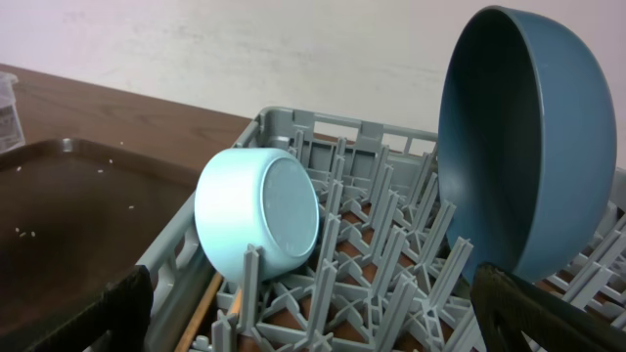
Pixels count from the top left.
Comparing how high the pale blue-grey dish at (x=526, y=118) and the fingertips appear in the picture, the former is higher.
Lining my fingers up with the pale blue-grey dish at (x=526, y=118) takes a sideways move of 17.1 centimeters right.
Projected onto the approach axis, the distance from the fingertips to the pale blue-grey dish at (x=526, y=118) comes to 17.5 centimeters.
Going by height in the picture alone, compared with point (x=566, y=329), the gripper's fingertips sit higher.
